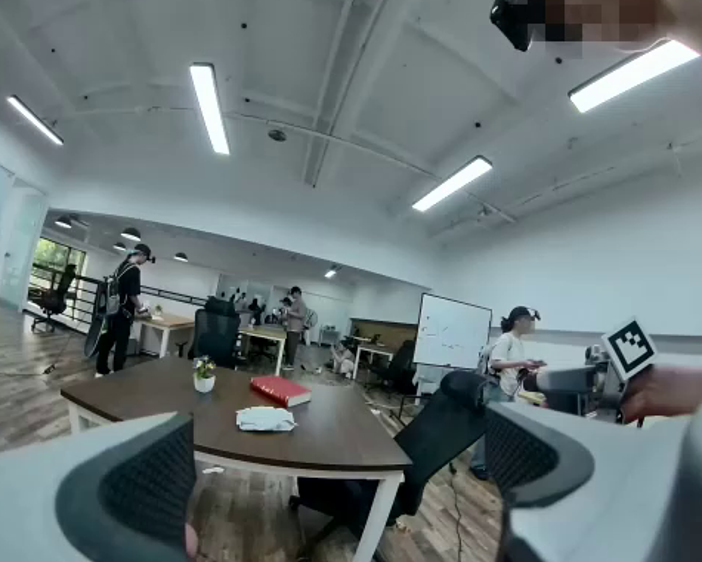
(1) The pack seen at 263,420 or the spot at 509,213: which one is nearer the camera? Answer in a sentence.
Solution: Measured from the camera, the closer of the pack seen at 263,420 and the spot at 509,213 is the pack seen at 263,420.
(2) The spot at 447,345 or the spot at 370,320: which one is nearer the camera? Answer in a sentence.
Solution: Measured from the camera, the closer of the spot at 447,345 and the spot at 370,320 is the spot at 447,345.
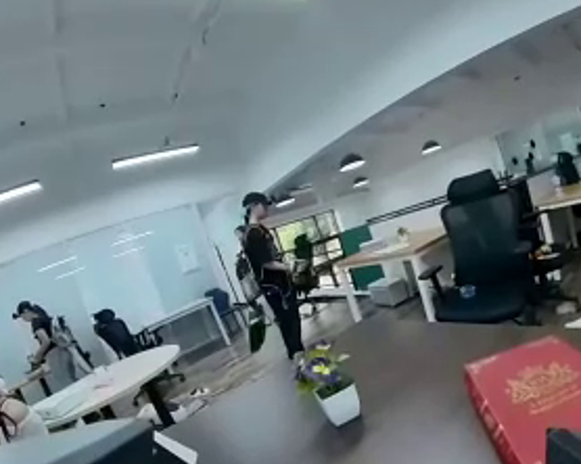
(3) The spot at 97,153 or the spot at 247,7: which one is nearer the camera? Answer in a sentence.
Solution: Measured from the camera, the closer of the spot at 97,153 and the spot at 247,7 is the spot at 247,7.
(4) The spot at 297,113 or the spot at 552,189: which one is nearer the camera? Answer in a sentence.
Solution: Measured from the camera, the closer of the spot at 297,113 and the spot at 552,189 is the spot at 552,189.
